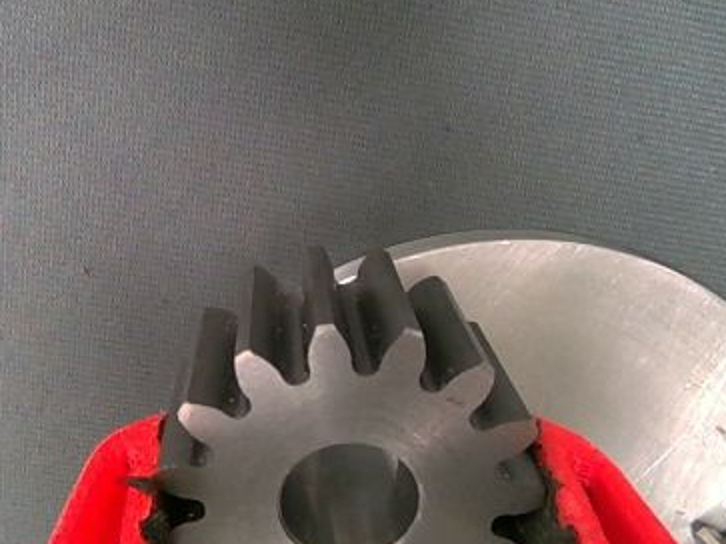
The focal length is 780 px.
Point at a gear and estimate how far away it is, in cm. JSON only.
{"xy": [395, 453], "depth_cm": 8.1}
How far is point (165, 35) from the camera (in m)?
0.129
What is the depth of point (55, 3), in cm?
12.6
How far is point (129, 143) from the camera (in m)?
0.133
